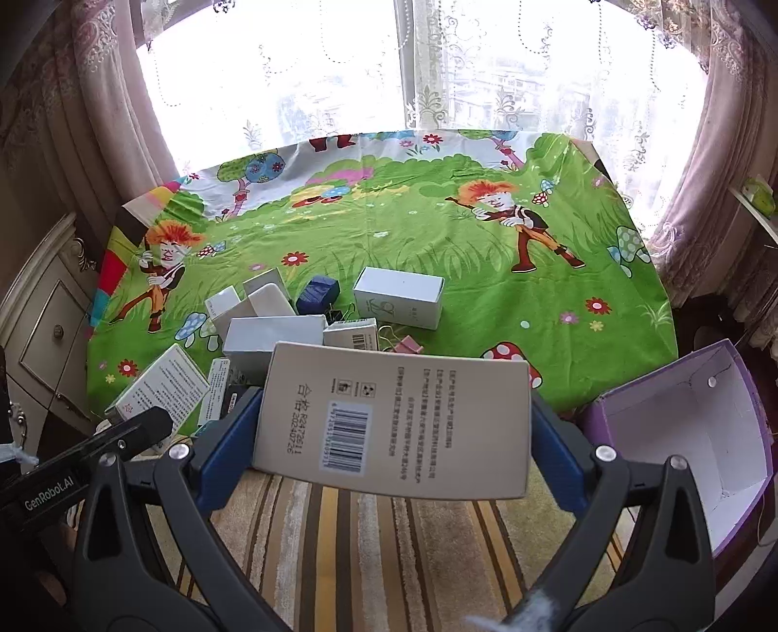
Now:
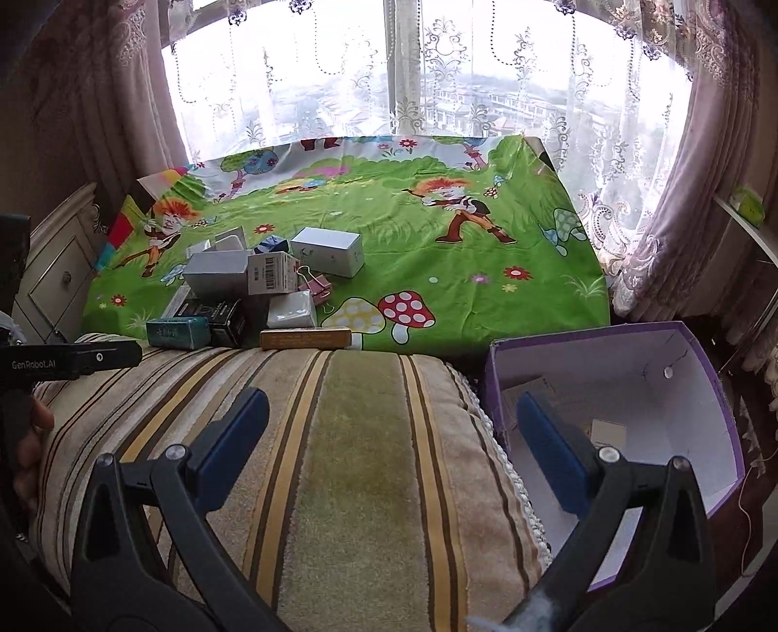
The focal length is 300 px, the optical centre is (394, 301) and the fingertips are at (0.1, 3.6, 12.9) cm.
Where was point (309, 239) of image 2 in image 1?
[378, 288]
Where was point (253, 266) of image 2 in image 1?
[338, 346]
